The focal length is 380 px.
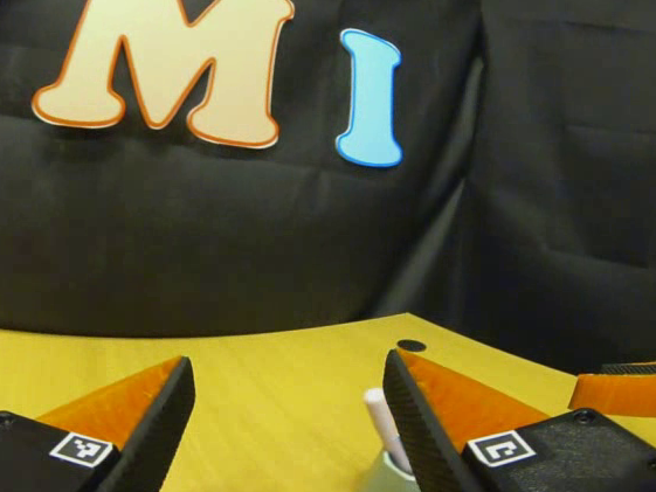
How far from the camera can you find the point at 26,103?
1.012 feet

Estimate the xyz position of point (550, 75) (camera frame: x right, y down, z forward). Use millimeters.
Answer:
(588, -469, 745)

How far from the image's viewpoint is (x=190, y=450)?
0.954 feet

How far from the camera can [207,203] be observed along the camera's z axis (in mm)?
517

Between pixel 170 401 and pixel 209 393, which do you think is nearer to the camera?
pixel 170 401

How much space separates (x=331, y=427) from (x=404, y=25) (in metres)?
0.847

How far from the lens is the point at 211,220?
529 millimetres

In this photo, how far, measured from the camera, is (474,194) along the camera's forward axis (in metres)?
0.917

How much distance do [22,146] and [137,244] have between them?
21.9 centimetres

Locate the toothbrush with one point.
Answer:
(384, 423)

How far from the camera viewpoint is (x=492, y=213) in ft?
2.903

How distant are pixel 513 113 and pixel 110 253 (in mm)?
939

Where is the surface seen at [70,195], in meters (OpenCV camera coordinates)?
(-0.323, -0.063, 0.388)

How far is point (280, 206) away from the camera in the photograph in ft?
1.964

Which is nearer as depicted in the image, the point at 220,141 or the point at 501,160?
the point at 220,141

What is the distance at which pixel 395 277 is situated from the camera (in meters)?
0.854

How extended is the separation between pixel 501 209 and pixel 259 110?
65.5cm

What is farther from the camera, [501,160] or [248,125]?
[501,160]
